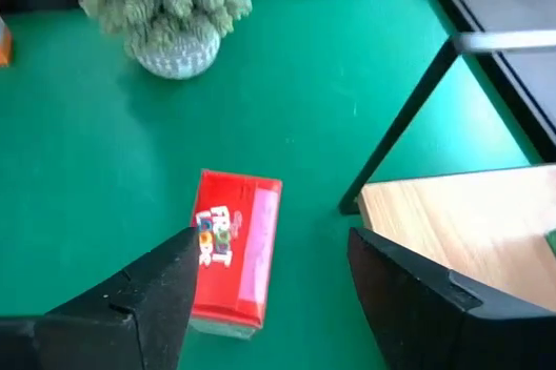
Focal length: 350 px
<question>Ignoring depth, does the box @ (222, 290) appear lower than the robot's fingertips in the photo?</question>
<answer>Yes.</answer>
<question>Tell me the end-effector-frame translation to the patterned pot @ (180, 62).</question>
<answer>You'd move 0.077 metres left, 0.054 metres up and 0.249 metres forward.</answer>
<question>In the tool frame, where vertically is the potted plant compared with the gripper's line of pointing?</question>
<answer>That's 0.078 metres up, gripper frame.</answer>
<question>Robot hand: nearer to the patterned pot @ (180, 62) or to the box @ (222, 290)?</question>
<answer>The box is the nearer one.</answer>
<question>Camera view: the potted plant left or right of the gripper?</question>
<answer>Left, as far as I can tell.</answer>
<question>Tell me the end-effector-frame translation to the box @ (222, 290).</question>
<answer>Using the gripper's own axes, the move from the fingertips to the box @ (222, 290) is 0.022 metres left, 0.031 metres down and 0.018 metres forward.</answer>
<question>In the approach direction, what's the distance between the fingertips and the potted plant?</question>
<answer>Something like 0.210 metres.</answer>
